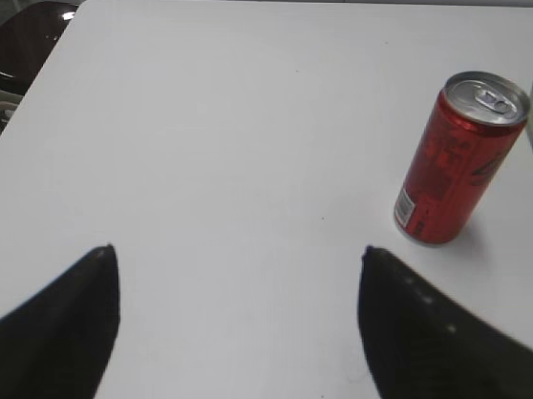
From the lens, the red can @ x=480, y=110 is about 31 centimeters away.
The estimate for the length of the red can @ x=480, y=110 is 14 centimeters.
